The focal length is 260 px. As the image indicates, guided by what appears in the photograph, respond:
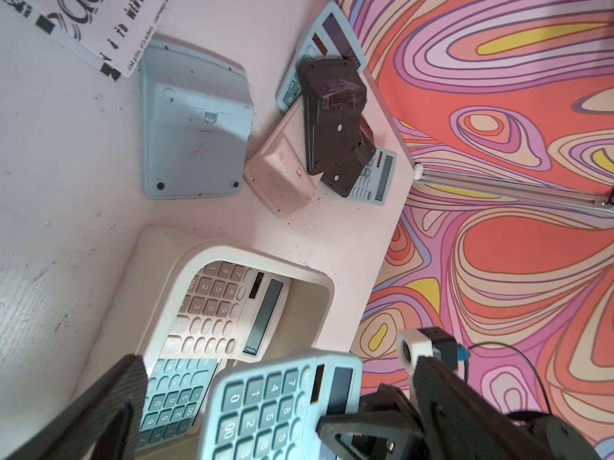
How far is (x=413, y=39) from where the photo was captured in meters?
0.443

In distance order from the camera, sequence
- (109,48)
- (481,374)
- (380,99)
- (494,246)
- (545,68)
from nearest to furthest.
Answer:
(109,48) → (545,68) → (380,99) → (481,374) → (494,246)

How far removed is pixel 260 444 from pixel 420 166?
2.742 ft

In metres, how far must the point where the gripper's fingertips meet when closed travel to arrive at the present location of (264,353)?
0.274

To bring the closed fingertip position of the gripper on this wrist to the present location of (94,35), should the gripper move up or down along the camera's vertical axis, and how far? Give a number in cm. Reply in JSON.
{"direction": "up", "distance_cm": 18.0}

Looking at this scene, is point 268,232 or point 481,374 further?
point 481,374

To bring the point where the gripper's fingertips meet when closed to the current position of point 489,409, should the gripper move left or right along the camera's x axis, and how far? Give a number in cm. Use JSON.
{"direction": "right", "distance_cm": 5.4}

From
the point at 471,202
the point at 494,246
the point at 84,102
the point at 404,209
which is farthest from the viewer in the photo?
the point at 404,209

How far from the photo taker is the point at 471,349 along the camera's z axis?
0.705 meters

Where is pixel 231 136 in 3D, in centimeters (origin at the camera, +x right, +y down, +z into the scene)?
(-8.9, -10.3, 29.7)

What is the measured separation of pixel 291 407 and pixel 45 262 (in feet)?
0.822

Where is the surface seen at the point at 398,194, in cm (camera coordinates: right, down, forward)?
(26.6, -9.9, 77.1)

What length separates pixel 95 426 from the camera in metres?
0.061

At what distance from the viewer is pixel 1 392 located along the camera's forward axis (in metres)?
0.220

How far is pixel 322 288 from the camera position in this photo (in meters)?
0.329

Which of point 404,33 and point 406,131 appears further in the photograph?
point 406,131

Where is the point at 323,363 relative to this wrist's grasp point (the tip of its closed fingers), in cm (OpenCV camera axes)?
(2.0, 6.8, 14.8)

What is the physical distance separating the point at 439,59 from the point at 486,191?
461 mm

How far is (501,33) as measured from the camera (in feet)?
1.265

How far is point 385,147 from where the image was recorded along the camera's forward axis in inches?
25.14

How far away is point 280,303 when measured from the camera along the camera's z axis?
346 mm

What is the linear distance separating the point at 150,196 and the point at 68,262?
91 mm

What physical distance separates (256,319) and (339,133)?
286mm

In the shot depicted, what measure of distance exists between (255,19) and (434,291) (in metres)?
0.769

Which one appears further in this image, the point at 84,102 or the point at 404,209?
the point at 404,209

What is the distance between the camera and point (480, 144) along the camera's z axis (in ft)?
2.108

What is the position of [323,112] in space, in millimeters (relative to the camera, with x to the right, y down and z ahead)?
(22, -153, 356)
